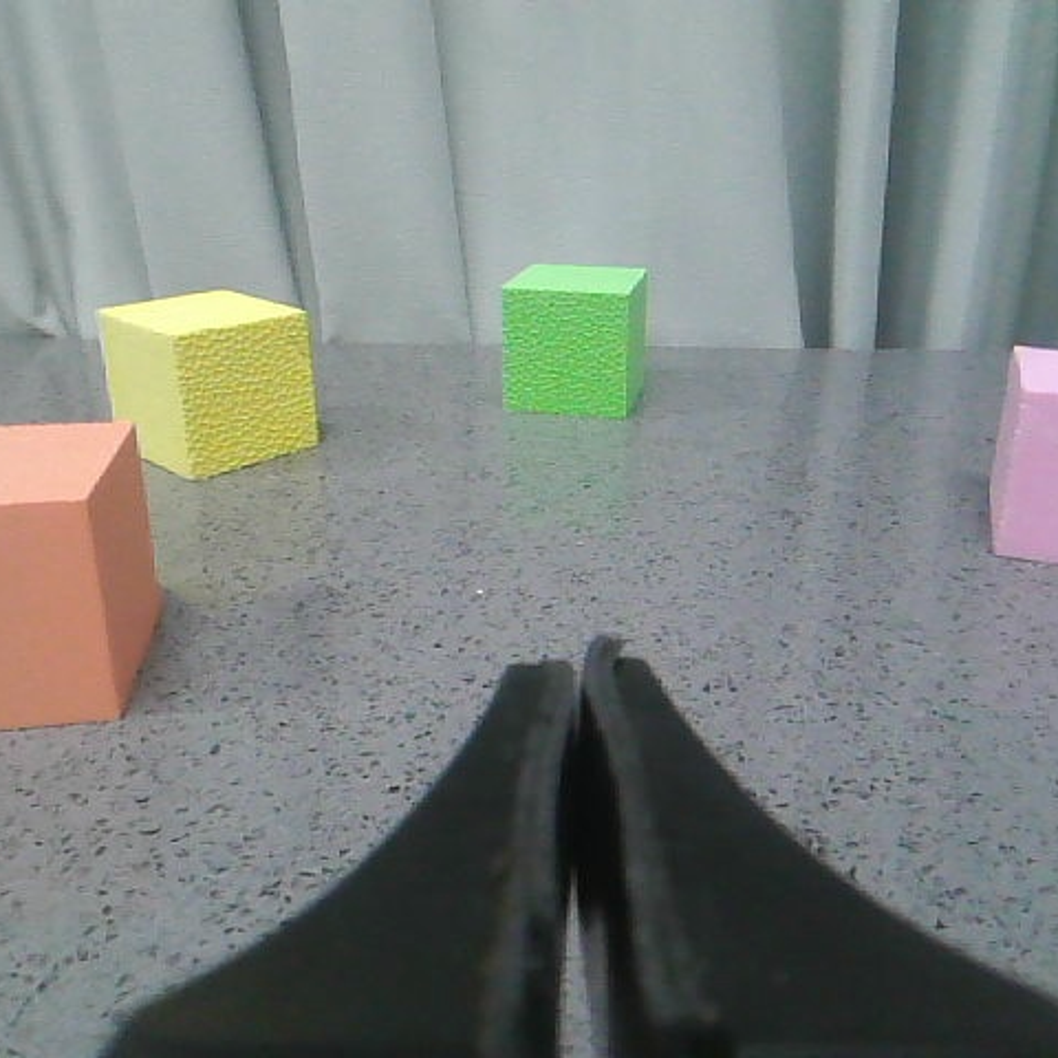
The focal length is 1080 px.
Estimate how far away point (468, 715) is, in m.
0.282
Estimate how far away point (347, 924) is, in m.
0.068
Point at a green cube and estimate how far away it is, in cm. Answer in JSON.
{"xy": [576, 318], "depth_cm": 49.8}
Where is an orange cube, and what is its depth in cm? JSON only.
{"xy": [12, 574], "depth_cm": 26.1}
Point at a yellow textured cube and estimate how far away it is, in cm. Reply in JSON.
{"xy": [208, 369], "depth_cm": 42.6}
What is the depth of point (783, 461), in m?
0.461
